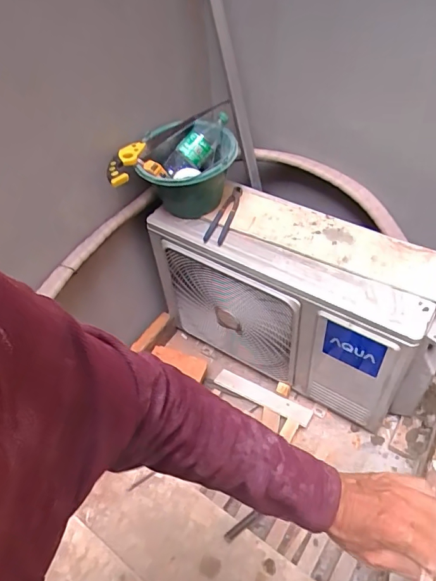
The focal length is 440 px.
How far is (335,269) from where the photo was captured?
109.3 centimetres

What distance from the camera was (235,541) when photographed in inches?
45.27

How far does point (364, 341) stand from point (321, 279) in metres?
0.176

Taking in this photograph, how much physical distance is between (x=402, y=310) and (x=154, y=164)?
2.220 ft

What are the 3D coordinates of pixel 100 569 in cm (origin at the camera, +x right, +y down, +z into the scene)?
(-28.3, 67.7, 110.0)

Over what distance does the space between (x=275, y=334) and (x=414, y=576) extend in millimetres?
847

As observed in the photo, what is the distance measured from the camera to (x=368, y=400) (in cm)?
125.2

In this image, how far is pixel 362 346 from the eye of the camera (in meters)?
1.074

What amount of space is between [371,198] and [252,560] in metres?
1.022

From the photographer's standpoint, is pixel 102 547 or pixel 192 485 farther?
pixel 192 485

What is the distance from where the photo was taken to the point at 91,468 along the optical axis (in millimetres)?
269

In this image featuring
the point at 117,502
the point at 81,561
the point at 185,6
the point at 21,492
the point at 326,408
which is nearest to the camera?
the point at 21,492

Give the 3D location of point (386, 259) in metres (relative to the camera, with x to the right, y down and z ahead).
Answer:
(0.421, -0.077, 1.098)

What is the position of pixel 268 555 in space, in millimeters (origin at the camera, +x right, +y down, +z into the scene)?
(128, 667, 1136)

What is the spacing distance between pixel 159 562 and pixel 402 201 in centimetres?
120.7

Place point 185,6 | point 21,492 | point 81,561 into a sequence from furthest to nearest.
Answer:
1. point 81,561
2. point 185,6
3. point 21,492

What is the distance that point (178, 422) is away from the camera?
382 millimetres

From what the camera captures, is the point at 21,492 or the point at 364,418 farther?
the point at 364,418

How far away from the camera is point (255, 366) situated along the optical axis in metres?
1.468

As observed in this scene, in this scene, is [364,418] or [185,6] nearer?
[185,6]

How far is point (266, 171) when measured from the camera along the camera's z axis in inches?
50.88

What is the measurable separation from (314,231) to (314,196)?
0.616 feet

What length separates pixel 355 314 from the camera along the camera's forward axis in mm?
1025
